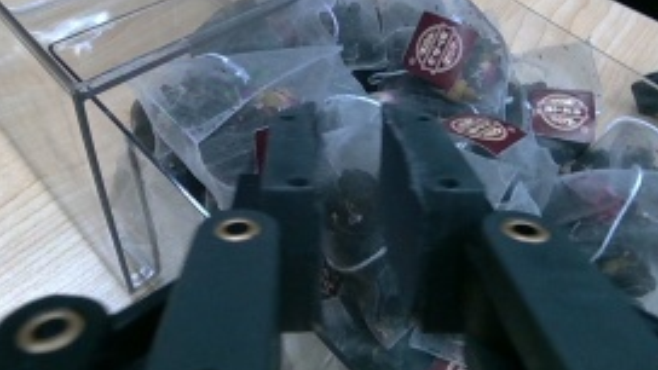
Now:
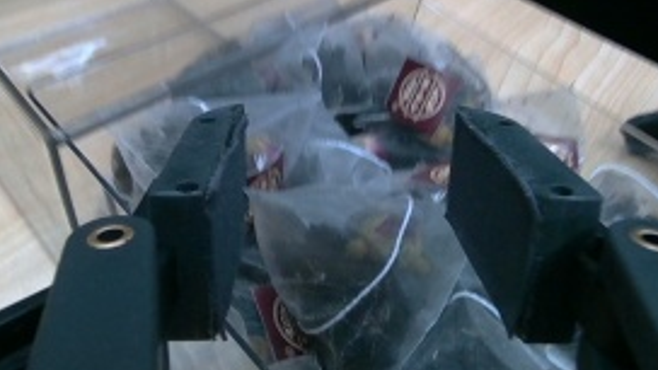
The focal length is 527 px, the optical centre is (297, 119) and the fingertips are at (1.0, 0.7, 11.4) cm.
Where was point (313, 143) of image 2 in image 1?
[332, 98]
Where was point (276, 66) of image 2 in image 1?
[294, 21]
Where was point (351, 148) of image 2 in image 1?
[372, 101]
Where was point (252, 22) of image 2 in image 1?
out of view
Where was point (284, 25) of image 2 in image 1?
out of view
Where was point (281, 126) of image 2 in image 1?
[302, 80]
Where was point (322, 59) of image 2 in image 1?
[338, 15]
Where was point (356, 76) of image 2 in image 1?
[371, 33]
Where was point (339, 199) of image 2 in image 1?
[365, 148]
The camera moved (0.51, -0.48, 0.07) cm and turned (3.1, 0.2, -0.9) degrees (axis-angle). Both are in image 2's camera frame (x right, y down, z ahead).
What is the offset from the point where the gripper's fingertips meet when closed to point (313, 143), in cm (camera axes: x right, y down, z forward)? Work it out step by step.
Same point in image 1: (332, 98)
Lens distortion: small
With the camera's turn undone = (332, 98) rotated by (-3.1, -0.2, 0.9) degrees = (330, 127)
Shift in x = 330 − 313 = 17 px
Pixels from centre = 330 − 297 = 33 px
Depth = (focal length × move right − pixels from centre × move ahead) / shift = (527 × 0.51 − 33 × 0.07) / 17 = (268.77 − 2.31) / 17 = 266.46 / 17 = 15.7 cm
Right of the camera = (x − centre x) × depth / focal length = (313 − 297) × 15.7 / 527 = 0.5 cm
Down from the camera = (y − centre y) × depth / focal length = (143 − 119) × 15.7 / 527 = 0.7 cm
Offset = (right, down, depth) − fingertips = (0.5, 0.7, 15.7) − (1.0, 0.7, 11.4) = (-0.5, 0.0, 4.3) cm
If I closed now, would that point be between the fingertips? no
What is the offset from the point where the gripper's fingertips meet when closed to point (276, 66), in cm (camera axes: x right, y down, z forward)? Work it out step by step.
Same point in image 1: (294, 21)
Lens distortion: small
With the camera's turn undone = (294, 21) rotated by (-3.1, -0.2, 0.9) degrees = (293, 50)
Shift in x = 293 − 276 = 17 px
Pixels from centre = 293 − 297 = -4 px
Depth = (focal length × move right − pixels from centre × move ahead) / shift = (527 × 0.51 − (-4) × 0.07) / 17 = (268.77 − (-0.28)) / 17 = 269.05 / 17 = 15.8 cm
Right of the camera = (x − centre x) × depth / focal length = (276 − 297) × 15.8 / 527 = -0.6 cm
Down from the camera = (y − centre y) × depth / focal length = (66 − 119) × 15.8 / 527 = -1.6 cm
Offset = (right, down, depth) − fingertips = (-0.6, -1.6, 15.8) − (1.0, 0.7, 11.4) = (-1.6, -2.3, 4.4) cm
If I closed now, would that point be between the fingertips? no
